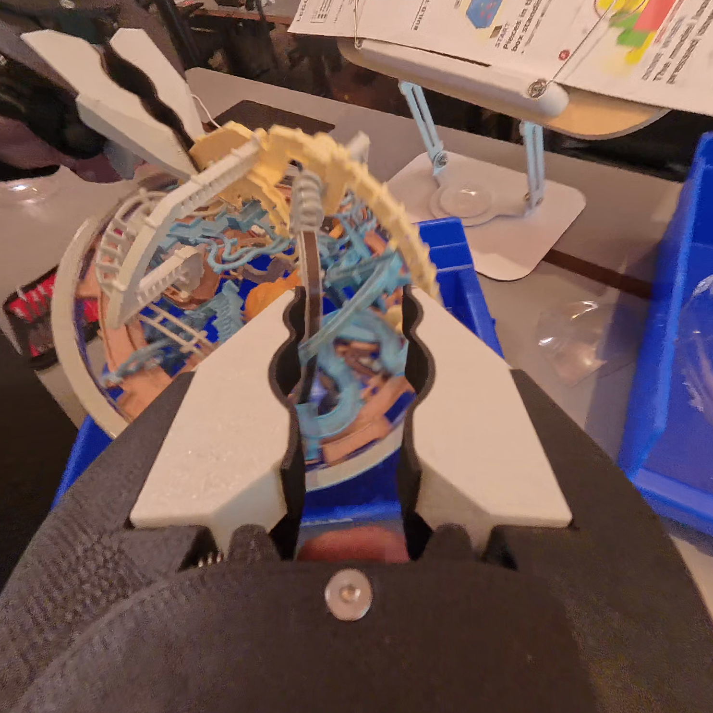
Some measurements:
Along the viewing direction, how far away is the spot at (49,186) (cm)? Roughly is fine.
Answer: ~63 centimeters
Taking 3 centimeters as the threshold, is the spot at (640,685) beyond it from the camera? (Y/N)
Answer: Y
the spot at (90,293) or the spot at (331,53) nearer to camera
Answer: The spot at (90,293)
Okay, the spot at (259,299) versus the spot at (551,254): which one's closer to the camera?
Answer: The spot at (259,299)
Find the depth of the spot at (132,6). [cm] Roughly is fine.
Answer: ~21 centimeters
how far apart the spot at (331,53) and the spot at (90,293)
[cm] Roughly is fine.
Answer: ~290 centimeters
